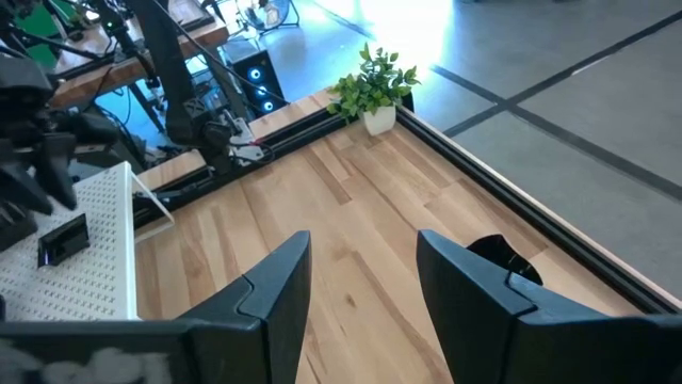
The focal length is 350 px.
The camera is 443 millimetres above the table.
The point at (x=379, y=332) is 0 millimetres above the table.
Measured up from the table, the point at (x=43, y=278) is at 155 millimetres.
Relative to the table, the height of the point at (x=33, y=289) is 155 millimetres.
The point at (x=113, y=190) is 154 millimetres above the table.
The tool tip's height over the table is 352 millimetres.
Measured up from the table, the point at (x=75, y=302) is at 154 millimetres.
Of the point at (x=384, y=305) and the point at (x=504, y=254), the point at (x=384, y=305) is lower.
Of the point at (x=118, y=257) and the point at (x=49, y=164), the point at (x=118, y=257) is lower.
